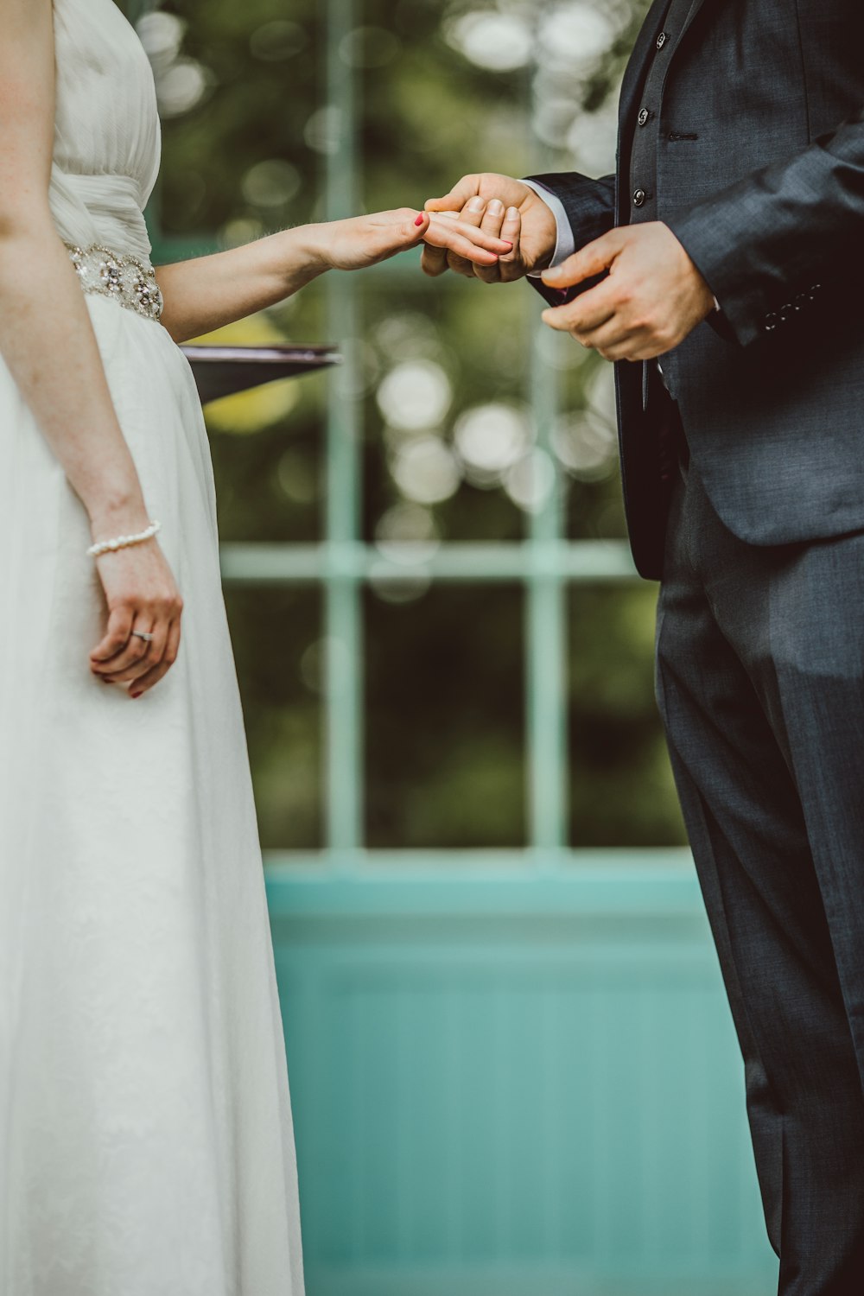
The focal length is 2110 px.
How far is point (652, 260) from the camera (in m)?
1.702
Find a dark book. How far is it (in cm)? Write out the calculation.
Pixel: (251, 365)
Edges: (193, 372), (341, 357)
Size in pixels = √((341 - 193)² + (372 - 357)²) = 149 px
Physical size ≈ 13.9 cm
Distance = focal length × physical size / size in pixels = 2110 × 13.9 / 149 = 196.8 cm
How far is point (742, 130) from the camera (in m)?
1.796
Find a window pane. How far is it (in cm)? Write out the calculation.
Pixel: (444, 718)
Edges: (441, 845), (447, 586)
Size in pixels = √((447 - 441)² + (845 - 586)²) = 259 px
Physical size ≈ 37.6 cm
Distance = focal length × physical size / size in pixels = 2110 × 37.6 / 259 = 306.3 cm
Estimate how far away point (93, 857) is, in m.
1.713
